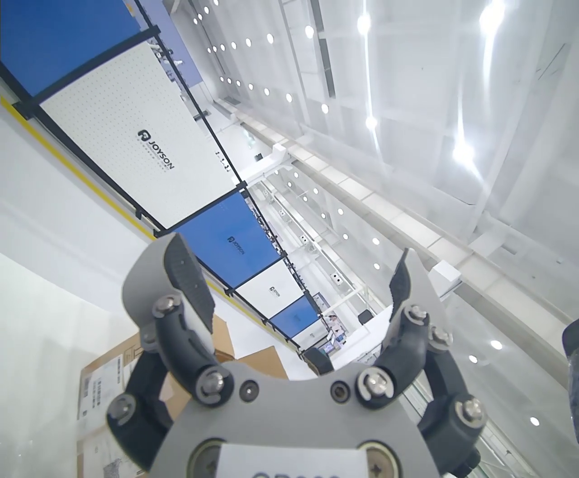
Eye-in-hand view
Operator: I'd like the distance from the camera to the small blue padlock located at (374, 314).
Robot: I can't find the small blue padlock in this picture.
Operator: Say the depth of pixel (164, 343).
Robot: About 0.06 m.
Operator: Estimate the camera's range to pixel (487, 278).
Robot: About 4.47 m.
